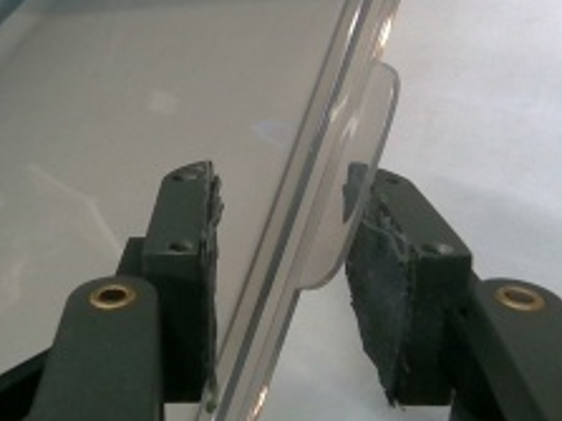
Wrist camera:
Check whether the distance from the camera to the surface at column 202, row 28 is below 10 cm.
nope
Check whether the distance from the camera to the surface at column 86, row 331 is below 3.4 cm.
nope
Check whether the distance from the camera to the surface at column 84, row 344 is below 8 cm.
yep
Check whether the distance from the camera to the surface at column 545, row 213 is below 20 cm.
yep
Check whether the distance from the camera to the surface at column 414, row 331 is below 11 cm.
yep
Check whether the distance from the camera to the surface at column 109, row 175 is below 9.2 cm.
nope
